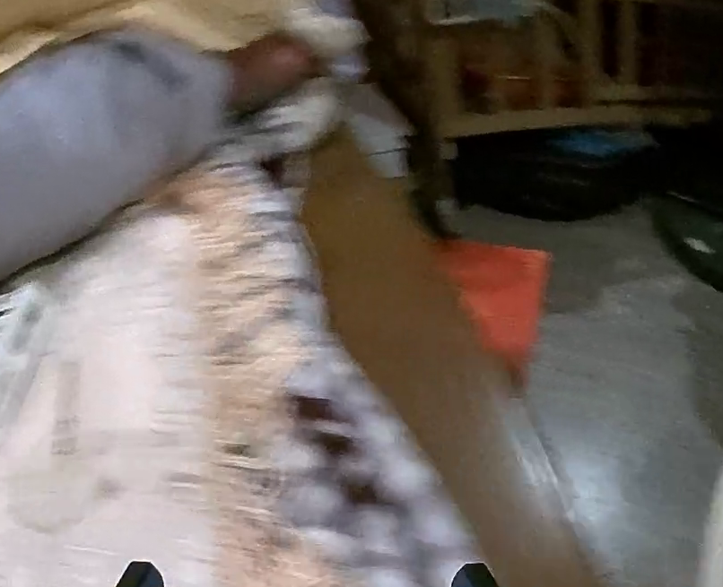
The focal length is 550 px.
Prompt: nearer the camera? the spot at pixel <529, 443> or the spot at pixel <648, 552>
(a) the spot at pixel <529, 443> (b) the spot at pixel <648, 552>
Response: a

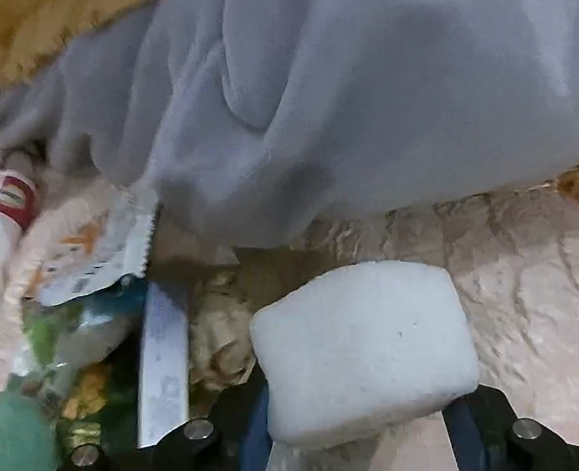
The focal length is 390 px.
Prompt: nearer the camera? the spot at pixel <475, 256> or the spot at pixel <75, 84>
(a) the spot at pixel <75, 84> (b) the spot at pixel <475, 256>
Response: b

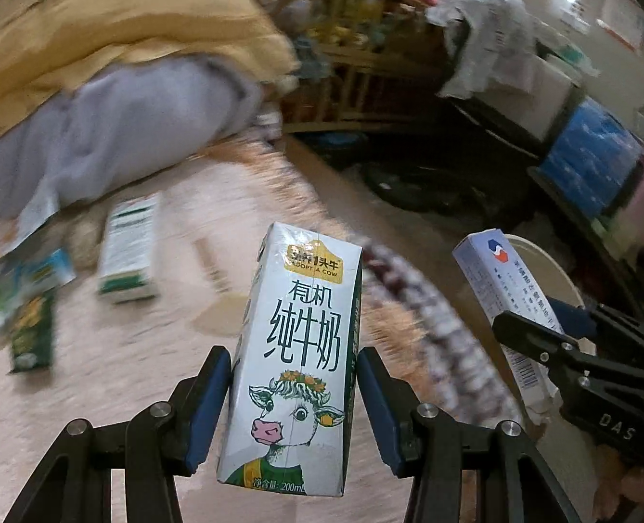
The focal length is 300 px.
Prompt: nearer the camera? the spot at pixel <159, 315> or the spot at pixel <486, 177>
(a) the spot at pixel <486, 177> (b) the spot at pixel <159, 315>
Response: b

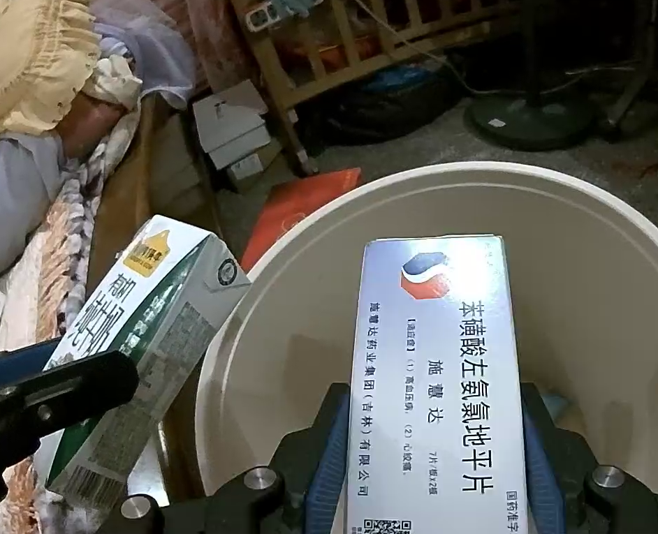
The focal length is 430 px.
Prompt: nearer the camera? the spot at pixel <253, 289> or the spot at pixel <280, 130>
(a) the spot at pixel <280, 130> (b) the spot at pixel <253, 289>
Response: b

